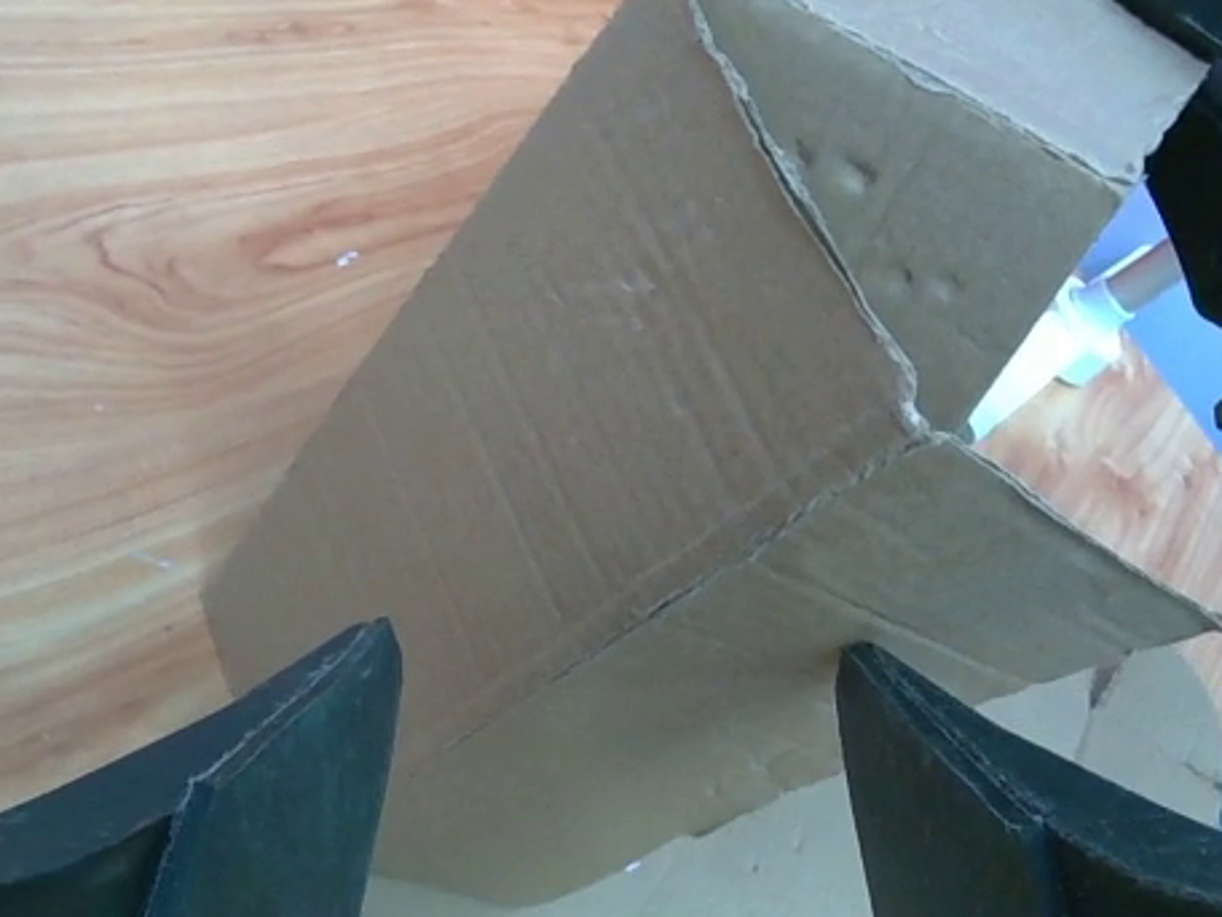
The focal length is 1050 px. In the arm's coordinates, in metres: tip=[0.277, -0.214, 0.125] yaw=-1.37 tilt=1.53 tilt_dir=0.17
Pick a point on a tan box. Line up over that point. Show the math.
Tan box: pixel (641, 462)
Spot straight below the gripper: (614, 654)
Offset right in the picture ~ -0.013 m (measured parallel to the ground, though from here the point appears right of the landing spot)
Offset up in the picture ~ 0.011 m
Picture right, in the arm's axes = (cos(yaw), sin(yaw)) = (cos(-1.37), sin(-1.37)) = (0.199, -0.980)
Picture up, in the arm's axes = (-sin(yaw), cos(yaw)) = (0.980, 0.199)
Move = offset right * picture right + offset up * picture up = -0.013 * (0.199, -0.980) + 0.011 * (0.980, 0.199) = (0.008, 0.015) m
Target = tip + move = (0.277, -0.214) + (0.008, 0.015) = (0.285, -0.199) m
Distance to move = sqrt(0.008**2 + 0.015**2) = 0.017 m
Lined up to begin with (within 0.02 m)? 0.017 < 0.02, so yes
